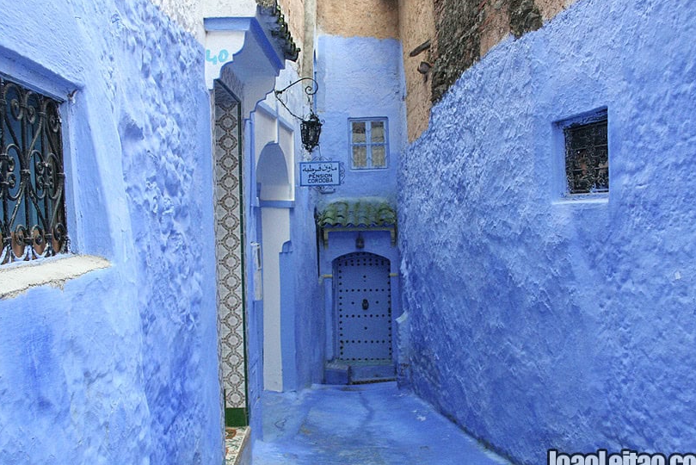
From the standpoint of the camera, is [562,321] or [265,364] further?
[265,364]

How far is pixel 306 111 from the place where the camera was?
37.2 feet

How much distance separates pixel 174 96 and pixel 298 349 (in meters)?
6.90

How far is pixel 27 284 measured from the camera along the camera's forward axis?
1.86 m

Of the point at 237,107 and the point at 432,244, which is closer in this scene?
the point at 237,107

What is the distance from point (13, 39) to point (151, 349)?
1.58 metres

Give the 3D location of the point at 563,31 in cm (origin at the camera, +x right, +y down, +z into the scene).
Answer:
(143, -133, 466)

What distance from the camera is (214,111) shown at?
16.5ft

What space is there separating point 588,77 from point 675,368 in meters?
1.82

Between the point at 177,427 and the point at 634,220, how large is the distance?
263cm

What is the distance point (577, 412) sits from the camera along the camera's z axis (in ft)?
15.1

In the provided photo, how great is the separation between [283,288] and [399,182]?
111 inches

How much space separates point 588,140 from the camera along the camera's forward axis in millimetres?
4544

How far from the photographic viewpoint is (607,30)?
4.06 meters

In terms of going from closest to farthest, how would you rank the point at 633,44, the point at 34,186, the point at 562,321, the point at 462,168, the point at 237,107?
1. the point at 34,186
2. the point at 633,44
3. the point at 562,321
4. the point at 237,107
5. the point at 462,168

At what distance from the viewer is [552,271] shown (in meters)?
4.88

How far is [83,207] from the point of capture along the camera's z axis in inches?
94.8

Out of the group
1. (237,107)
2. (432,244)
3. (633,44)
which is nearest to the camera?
(633,44)

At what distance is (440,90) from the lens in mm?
8158

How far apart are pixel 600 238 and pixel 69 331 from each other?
3.18m

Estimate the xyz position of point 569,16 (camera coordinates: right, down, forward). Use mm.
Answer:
(1433, -1391, 4557)

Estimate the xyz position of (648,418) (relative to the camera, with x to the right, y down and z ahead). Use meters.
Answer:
(1.62, 1.00, 3.79)

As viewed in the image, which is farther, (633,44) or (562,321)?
(562,321)
